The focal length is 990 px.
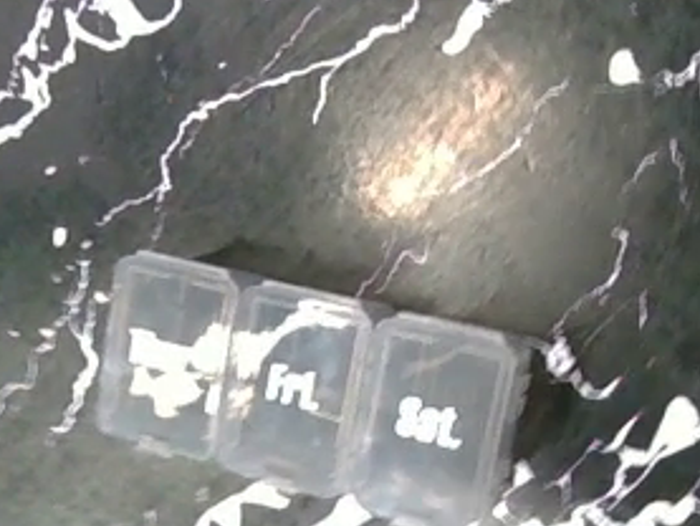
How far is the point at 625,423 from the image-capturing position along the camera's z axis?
19.3cm

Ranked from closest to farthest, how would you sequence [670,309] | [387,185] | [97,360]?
[670,309]
[387,185]
[97,360]

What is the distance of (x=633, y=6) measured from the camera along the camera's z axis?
192 mm

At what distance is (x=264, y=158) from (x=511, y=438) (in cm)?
8.0

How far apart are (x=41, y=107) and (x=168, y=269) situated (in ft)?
0.196

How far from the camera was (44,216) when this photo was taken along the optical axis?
242mm

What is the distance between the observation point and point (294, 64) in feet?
0.714

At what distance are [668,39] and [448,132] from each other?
0.046 m

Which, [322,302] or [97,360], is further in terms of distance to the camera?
[97,360]

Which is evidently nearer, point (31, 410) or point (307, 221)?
point (307, 221)

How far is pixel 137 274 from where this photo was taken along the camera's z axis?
0.210 metres

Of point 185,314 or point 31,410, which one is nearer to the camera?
point 185,314

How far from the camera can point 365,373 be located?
18.9 centimetres

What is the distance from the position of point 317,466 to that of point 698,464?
76 millimetres

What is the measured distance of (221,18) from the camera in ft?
0.733

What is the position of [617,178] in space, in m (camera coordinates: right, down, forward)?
(0.052, -0.016, 0.193)

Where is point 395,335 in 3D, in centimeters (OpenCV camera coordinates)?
(0.9, 1.4, 18.7)

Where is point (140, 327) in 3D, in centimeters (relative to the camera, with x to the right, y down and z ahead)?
(-4.3, 1.4, 20.8)

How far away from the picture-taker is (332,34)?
0.703 feet

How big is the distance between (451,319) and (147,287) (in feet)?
0.204

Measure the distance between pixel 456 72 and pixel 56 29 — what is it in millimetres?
94

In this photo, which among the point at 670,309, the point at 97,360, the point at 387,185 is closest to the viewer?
the point at 670,309

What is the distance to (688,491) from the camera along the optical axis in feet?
0.619
